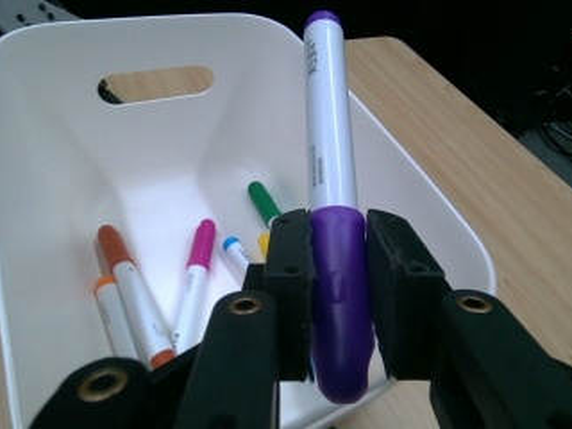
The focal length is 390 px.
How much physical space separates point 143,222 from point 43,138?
9.8 cm

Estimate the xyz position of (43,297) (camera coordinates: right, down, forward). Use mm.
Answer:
(-102, 35, 168)

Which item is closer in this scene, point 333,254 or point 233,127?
point 333,254

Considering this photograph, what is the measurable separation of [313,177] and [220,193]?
0.828 ft

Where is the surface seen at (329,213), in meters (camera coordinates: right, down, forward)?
(0.011, 0.000, 0.098)

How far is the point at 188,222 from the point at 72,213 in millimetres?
86

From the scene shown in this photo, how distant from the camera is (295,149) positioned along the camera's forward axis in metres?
0.315

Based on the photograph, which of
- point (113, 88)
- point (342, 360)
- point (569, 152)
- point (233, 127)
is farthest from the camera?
point (569, 152)

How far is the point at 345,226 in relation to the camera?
0.096m

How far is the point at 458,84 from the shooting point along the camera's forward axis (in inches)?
62.23

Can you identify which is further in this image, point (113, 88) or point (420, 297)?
point (113, 88)

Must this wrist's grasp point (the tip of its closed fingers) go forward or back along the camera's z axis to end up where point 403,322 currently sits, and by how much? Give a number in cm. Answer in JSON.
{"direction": "back", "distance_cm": 3.9}

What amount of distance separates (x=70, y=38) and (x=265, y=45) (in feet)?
0.416

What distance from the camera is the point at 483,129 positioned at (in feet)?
1.609

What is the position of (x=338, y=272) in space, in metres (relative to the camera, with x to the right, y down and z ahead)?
(0.012, 0.014, 0.091)

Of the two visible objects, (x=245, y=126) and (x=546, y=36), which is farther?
(x=546, y=36)

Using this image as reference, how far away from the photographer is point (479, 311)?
2.50 inches

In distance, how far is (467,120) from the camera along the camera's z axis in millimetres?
500

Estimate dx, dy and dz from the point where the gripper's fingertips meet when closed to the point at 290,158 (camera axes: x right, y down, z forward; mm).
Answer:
(-10, -54, 214)

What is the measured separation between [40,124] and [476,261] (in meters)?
0.267

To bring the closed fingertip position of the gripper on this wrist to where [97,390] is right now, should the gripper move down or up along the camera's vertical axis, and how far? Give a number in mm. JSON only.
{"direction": "down", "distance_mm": 18}

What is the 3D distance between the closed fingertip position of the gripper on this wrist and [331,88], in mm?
55

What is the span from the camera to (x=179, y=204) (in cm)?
34.3

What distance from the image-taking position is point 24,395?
11.4 centimetres

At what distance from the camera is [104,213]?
0.321 meters

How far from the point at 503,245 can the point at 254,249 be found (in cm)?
24.1

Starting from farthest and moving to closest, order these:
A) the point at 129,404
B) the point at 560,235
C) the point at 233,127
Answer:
1. the point at 560,235
2. the point at 233,127
3. the point at 129,404
